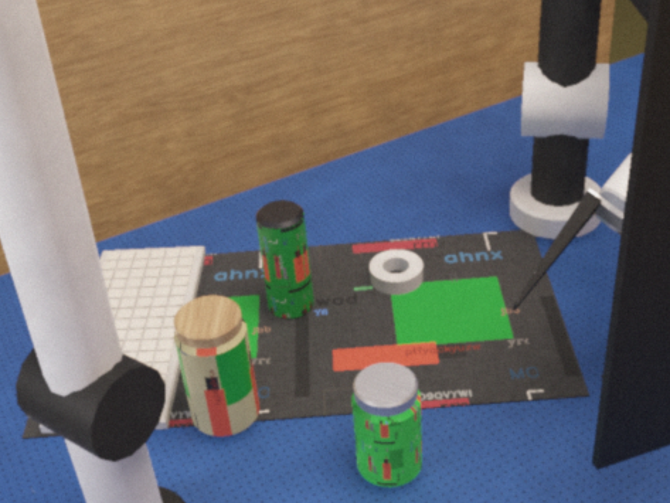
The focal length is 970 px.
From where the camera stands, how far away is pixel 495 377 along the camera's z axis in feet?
3.301

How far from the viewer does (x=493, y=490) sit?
2.919ft

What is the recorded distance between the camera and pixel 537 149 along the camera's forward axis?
45.78 inches

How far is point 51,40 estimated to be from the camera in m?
1.273

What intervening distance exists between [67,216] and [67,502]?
394 millimetres

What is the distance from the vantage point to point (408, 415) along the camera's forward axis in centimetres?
85.0

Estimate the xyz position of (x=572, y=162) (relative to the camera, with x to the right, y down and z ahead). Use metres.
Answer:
(0.284, -0.106, 1.152)

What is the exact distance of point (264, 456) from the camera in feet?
3.096

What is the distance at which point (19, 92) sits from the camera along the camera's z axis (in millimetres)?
574

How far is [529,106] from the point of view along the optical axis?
110.8 centimetres

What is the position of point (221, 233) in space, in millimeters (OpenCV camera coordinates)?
(-148, -24, 1261)

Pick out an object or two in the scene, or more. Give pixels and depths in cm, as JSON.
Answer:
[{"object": "can", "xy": [285, 258], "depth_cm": 105.0}, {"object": "jar", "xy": [387, 424], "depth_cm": 84.5}]
